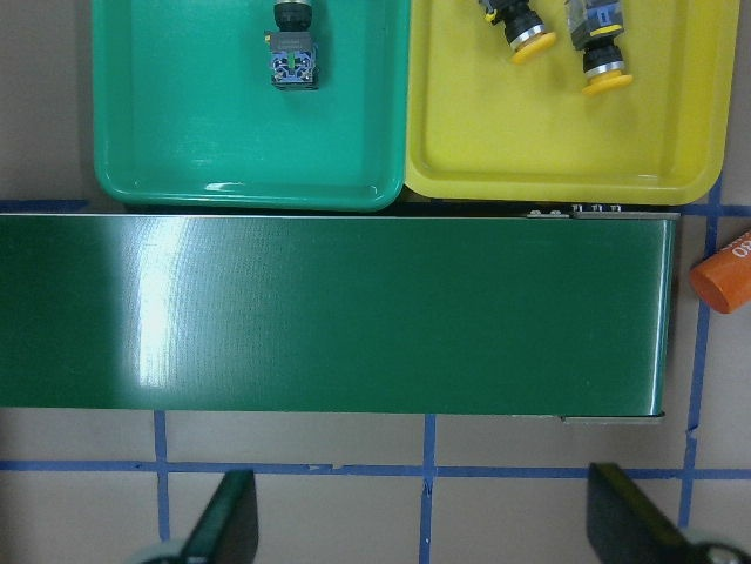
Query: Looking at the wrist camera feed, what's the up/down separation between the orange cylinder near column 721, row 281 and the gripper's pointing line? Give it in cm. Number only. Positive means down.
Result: -2.6
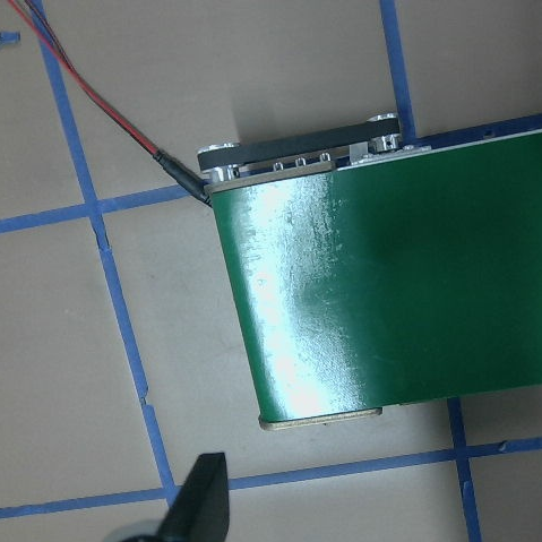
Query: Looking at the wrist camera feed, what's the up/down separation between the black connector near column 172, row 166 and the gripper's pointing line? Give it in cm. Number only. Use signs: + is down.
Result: -10.9
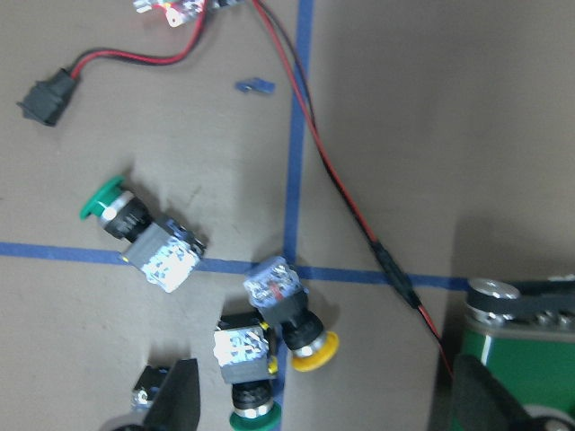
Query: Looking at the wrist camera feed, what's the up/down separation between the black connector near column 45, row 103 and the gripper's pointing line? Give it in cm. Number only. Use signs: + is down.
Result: -11.7
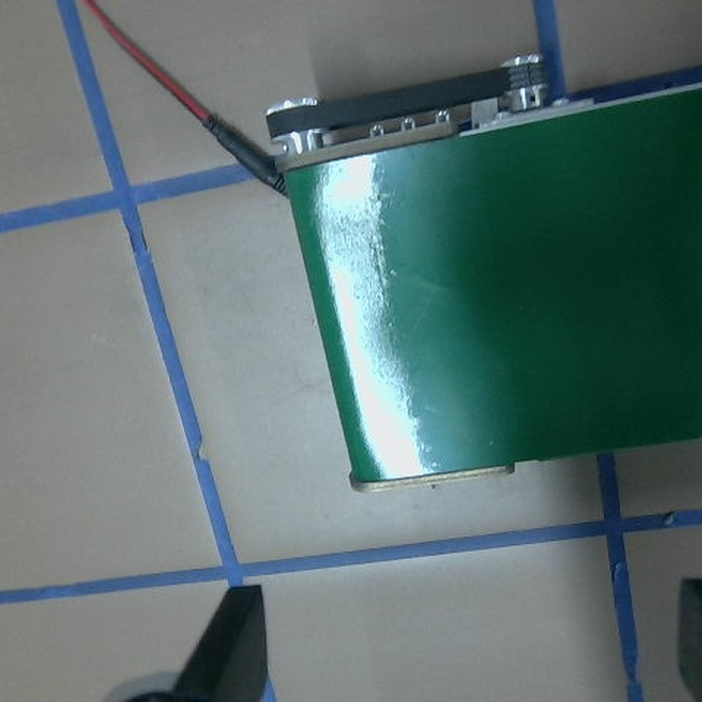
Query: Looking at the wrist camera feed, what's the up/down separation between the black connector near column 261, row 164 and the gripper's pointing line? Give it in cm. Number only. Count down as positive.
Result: -13.4
